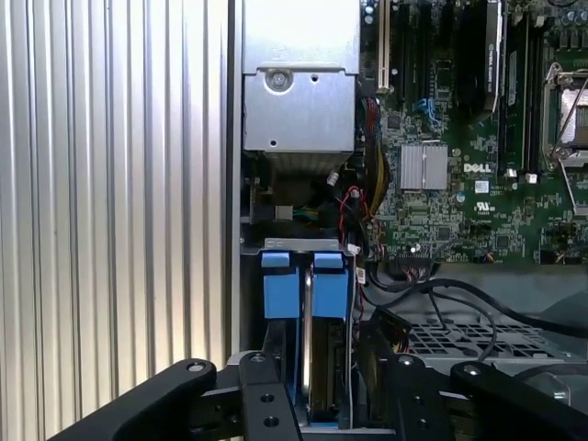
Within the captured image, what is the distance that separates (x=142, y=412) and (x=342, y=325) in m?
0.152

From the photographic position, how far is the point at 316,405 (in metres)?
0.225

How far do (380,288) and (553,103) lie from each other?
0.243 m

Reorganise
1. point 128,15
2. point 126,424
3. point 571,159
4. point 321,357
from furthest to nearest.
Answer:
point 128,15, point 571,159, point 321,357, point 126,424

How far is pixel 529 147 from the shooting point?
0.334m

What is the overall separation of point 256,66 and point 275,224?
0.104 meters

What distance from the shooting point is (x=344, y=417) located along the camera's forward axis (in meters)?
0.225

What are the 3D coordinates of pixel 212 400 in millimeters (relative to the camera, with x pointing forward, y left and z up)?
(106, 24, -51)

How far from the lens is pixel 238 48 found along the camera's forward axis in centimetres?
20.0

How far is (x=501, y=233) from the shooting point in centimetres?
35.4

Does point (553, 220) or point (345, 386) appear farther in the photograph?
point (553, 220)

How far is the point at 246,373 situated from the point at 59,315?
35.4cm

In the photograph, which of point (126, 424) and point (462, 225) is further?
point (462, 225)

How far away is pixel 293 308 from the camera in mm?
219

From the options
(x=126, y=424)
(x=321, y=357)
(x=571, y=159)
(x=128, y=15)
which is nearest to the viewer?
(x=126, y=424)

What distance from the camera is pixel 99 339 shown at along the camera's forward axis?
37.2 cm

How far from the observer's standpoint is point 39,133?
1.200 ft

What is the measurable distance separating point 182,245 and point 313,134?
8.62 inches

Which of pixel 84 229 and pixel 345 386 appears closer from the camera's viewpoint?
pixel 345 386

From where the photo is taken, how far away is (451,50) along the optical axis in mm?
343

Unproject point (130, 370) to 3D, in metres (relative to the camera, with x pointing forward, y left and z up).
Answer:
(0.375, 0.169, -0.151)

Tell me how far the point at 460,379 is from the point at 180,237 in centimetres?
31.0

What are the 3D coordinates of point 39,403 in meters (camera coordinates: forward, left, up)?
(0.378, 0.267, -0.188)
